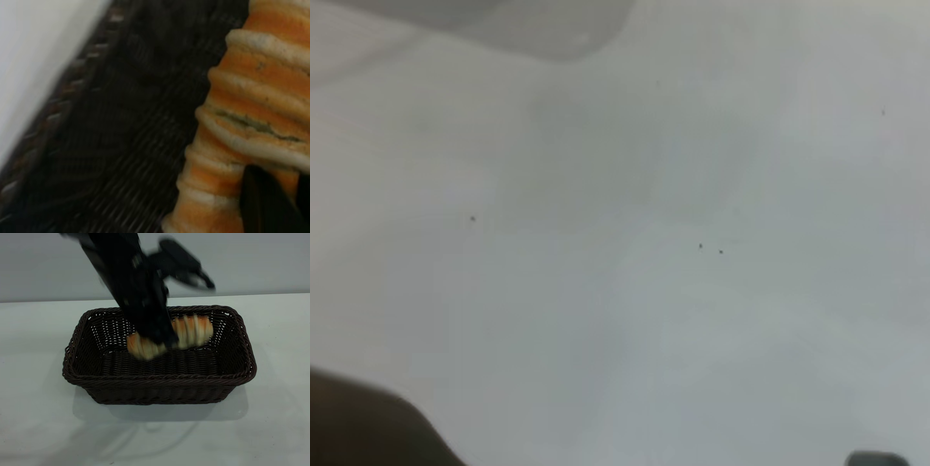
> Out of the spot at (380, 73) and the spot at (658, 400), which one is the farther away?
the spot at (380, 73)
> Judge whether the spot at (406, 2) lies more than 8 inches away from the camera.
yes
> what depth is the spot at (528, 190) at
Roughly is fine.
~18 inches
> whats closer to the camera the spot at (399, 77) or the spot at (875, 362)
the spot at (875, 362)
